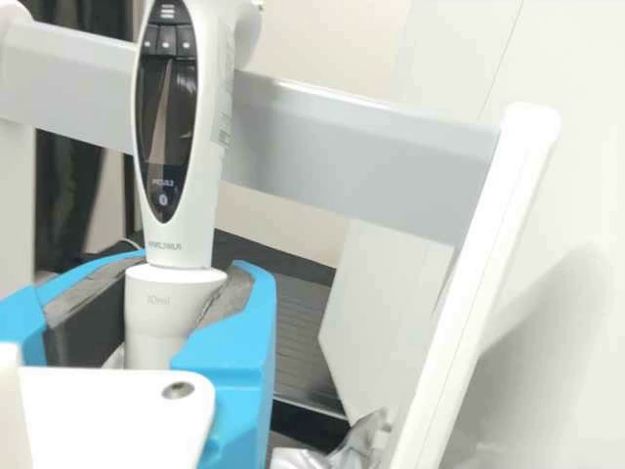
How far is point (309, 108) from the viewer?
0.185 m

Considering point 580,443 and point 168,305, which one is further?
point 580,443

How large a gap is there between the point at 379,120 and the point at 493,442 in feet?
0.714

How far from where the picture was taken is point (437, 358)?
189 mm

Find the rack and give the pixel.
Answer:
[477,292]

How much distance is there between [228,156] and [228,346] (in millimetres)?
135

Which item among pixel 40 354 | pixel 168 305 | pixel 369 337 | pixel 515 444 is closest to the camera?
pixel 40 354

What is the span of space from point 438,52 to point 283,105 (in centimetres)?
21.7

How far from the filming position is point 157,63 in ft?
0.328

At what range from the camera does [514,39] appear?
0.266m

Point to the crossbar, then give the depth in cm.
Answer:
(360, 148), 18.3 cm

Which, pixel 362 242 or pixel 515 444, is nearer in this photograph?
pixel 515 444

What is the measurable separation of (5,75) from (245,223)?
101.0 centimetres

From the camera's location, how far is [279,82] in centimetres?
18.6

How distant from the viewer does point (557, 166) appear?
23.2 centimetres

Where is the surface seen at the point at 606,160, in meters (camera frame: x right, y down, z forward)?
(0.138, -0.035, 0.204)

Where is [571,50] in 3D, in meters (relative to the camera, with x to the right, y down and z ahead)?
(0.133, -0.096, 0.225)

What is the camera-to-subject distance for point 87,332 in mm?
96

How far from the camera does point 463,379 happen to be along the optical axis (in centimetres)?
18.7
